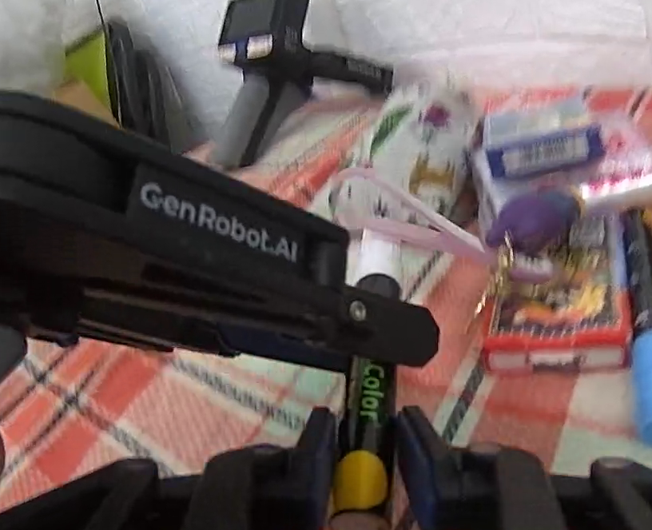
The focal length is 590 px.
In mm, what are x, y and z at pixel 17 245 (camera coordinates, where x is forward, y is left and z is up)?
(97, 56, 4)

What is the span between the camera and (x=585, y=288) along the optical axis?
223 millimetres

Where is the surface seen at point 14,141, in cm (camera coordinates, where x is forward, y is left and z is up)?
(8.5, 5.0, 2.0)

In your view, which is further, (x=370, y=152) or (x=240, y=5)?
(x=240, y=5)

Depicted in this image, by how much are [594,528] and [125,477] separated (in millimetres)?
73

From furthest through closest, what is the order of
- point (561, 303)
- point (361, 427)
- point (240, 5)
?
point (240, 5) > point (561, 303) > point (361, 427)

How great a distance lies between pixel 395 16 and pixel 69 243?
1.788 feet

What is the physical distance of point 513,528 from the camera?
70 mm

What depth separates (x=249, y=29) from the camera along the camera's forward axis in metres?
0.524

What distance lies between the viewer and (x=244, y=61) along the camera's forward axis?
1.745ft

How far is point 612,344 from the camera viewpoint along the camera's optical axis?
197mm

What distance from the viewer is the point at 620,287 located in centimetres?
21.5

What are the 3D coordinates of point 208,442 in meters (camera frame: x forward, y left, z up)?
(0.245, 0.051, -0.076)

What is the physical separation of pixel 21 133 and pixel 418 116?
0.911 ft

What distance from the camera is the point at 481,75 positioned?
546 mm

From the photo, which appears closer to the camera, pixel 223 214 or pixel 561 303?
pixel 223 214

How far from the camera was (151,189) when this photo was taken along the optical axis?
0.324ft

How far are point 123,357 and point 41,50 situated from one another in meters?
0.597

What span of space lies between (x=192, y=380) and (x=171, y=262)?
0.196m

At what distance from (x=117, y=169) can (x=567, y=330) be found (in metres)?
0.173

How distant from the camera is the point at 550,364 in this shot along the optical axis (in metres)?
0.211

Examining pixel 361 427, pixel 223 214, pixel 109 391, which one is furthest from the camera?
pixel 109 391

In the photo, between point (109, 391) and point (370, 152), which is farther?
point (370, 152)
